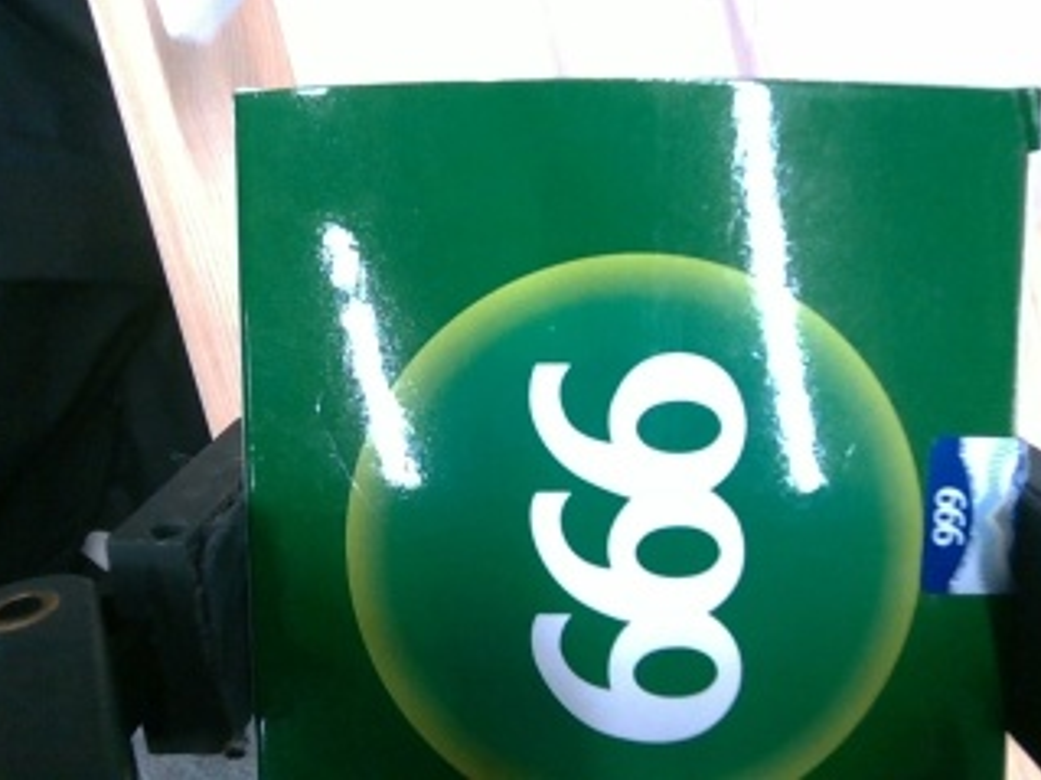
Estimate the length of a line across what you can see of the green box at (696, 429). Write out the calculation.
Actual size: about 7.7 cm
Edges: (246, 429), (1009, 429)
Size in the image = 1009 - 246 = 763 px
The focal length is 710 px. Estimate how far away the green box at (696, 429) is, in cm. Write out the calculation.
Distance from the camera = focal length * actual size / size in the image = 710 * 7.7 / 763 = 7.2 cm
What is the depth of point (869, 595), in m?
0.071
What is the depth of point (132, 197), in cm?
29.1
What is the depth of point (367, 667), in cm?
7.2
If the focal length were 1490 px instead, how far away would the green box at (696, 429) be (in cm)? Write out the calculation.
Distance from the camera = focal length * actual size / size in the image = 1490 * 7.7 / 763 = 15.0 cm
